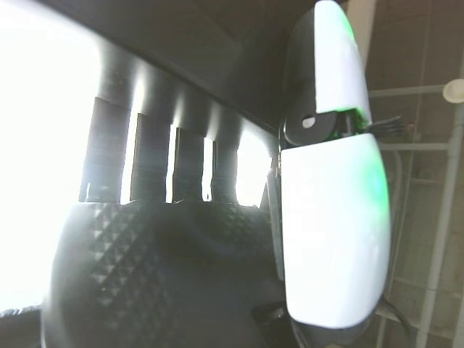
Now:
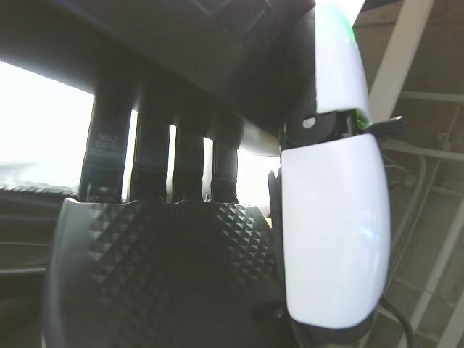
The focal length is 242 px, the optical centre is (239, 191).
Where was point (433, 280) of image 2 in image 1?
[434, 276]
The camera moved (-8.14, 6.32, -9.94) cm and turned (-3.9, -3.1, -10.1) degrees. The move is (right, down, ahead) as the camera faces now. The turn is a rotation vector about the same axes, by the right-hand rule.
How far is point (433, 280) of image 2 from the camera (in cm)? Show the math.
Same point in image 1: (434, 276)
Lens distortion: too large to triangulate
Depth by eye ≈ 160.5 cm
